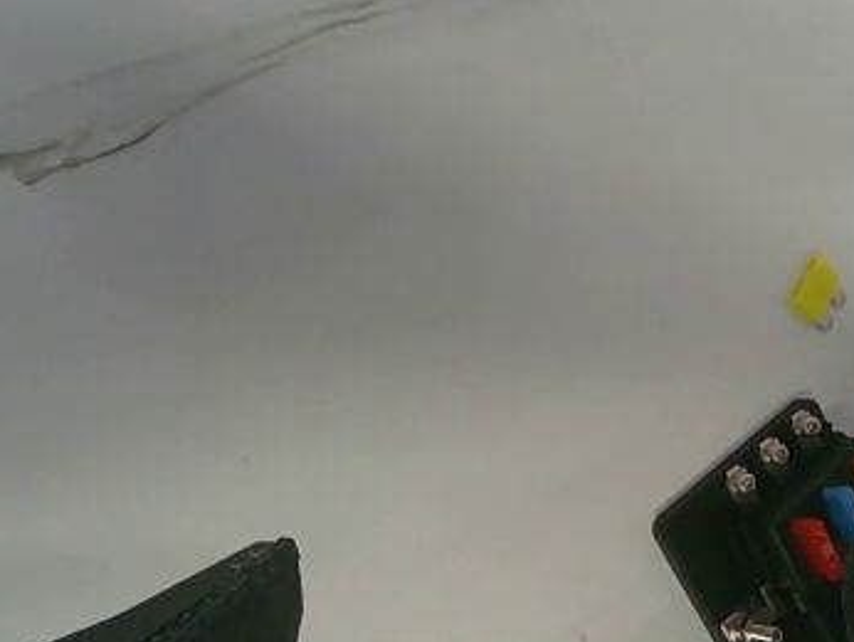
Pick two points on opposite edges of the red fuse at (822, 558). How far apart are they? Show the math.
Real span ≈ 2.0 cm
Endpoints: (803, 520), (834, 582)
Apparent span = √((834 - 803)² + (582 - 520)²) = 69 px
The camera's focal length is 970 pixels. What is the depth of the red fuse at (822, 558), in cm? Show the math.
Depth = focal length · real span / apparent span = 970 · 2.0 / 69 = 28.1 cm
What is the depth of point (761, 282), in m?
0.298
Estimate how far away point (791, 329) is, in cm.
30.4
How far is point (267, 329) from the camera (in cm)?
22.7
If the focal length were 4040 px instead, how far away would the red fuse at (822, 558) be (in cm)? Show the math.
Depth = focal length · real span / apparent span = 4040 · 2.0 / 69 = 117.1 cm
